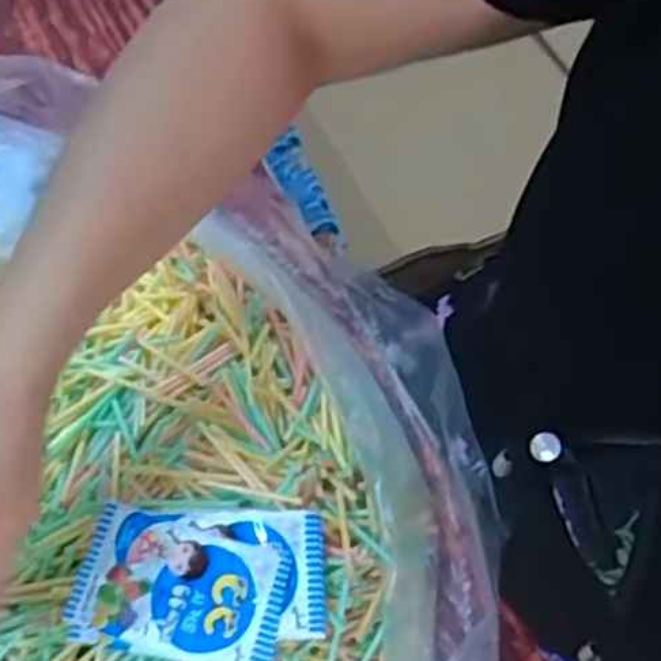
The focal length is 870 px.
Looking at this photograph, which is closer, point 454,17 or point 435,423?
point 454,17

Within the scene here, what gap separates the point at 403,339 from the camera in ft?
1.983

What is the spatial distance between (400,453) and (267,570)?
113 millimetres

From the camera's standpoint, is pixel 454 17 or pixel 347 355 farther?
pixel 347 355

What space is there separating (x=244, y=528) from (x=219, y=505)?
1.9 cm

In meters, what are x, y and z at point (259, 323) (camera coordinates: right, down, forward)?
(-0.043, -0.003, 0.524)

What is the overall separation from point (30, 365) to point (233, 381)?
16.6 cm

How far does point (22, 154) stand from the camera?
52.0cm

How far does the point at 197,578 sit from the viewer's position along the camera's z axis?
1.462 ft

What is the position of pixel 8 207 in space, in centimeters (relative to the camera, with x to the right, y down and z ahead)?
(-18.7, -7.1, 50.7)

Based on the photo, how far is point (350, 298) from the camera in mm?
570

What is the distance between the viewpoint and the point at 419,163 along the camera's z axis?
0.890 metres

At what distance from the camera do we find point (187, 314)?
1.755 feet

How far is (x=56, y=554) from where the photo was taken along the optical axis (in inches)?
17.82

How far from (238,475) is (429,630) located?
13.8cm

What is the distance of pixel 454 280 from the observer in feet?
2.115

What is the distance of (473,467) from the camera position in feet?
1.526

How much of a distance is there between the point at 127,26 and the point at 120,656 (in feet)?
1.522

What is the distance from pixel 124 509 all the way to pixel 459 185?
556 millimetres

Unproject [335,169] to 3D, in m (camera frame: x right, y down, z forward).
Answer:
(0.003, -0.154, 0.884)
